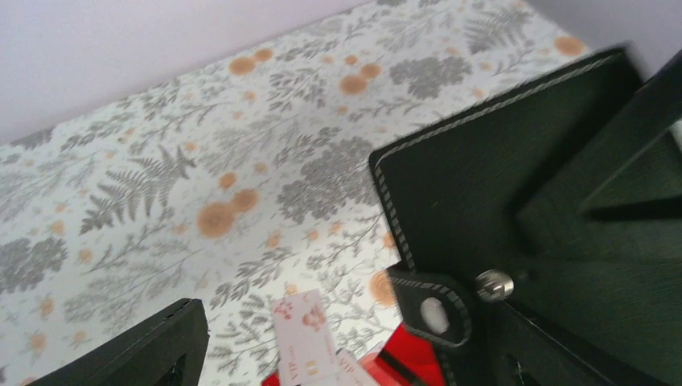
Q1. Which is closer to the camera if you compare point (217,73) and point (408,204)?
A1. Point (408,204).

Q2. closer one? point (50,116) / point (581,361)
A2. Point (581,361).

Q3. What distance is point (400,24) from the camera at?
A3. 596 millimetres.

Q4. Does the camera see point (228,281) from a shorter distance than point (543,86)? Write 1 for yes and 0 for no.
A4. 0

